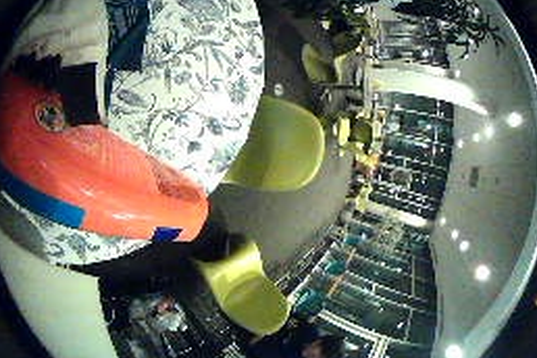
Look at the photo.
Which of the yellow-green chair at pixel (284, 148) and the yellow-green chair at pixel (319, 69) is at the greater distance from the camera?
the yellow-green chair at pixel (319, 69)

